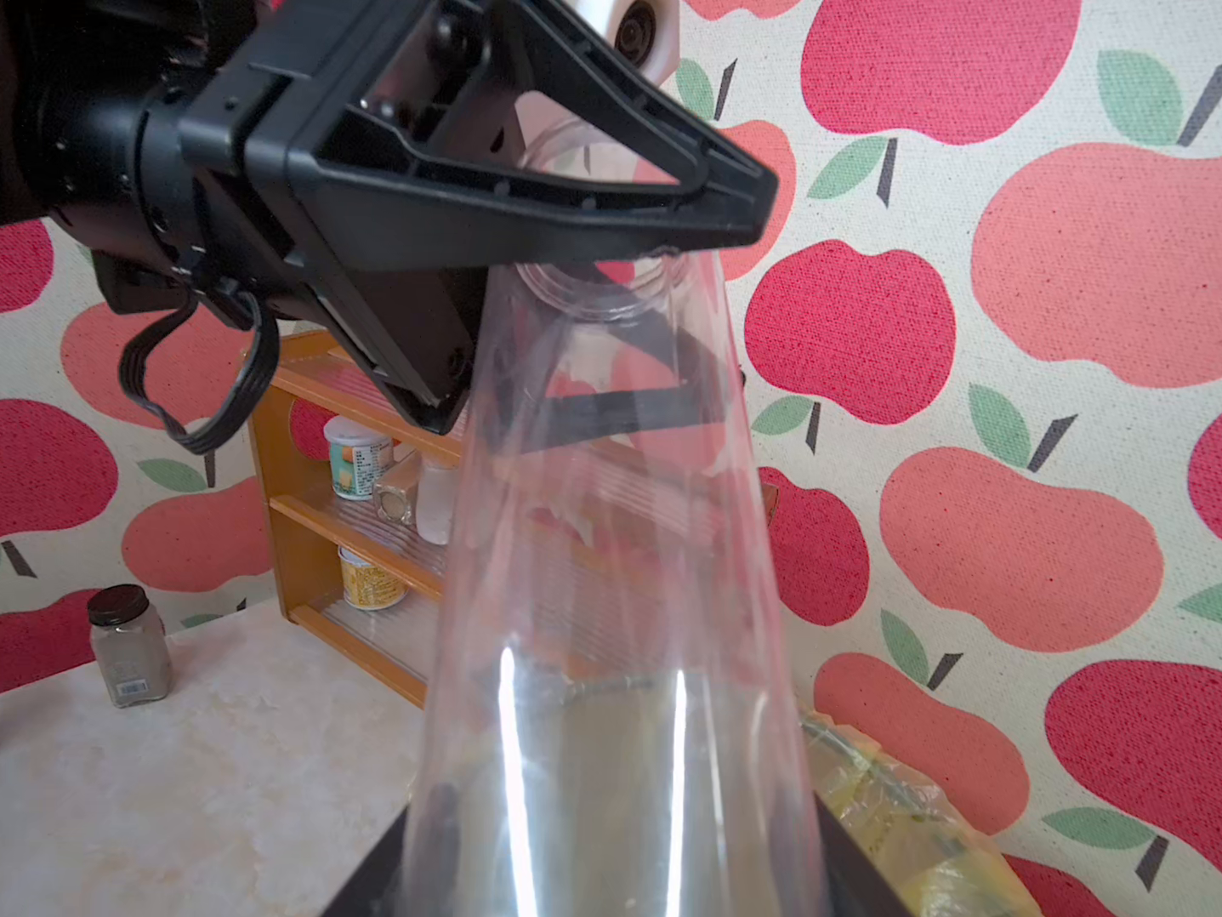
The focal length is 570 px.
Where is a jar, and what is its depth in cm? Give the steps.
Location: (128, 629)
Endpoints: (117, 585), (140, 702)
Span in the image = sqrt((140 - 117)^2 + (702 - 585)^2) = 119 px
True span: about 11.1 cm
Depth = focal length * true span / span in the image = 570 * 11.1 / 119 = 53.2 cm
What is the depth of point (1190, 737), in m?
0.408
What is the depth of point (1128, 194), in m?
0.372
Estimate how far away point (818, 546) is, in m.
0.564
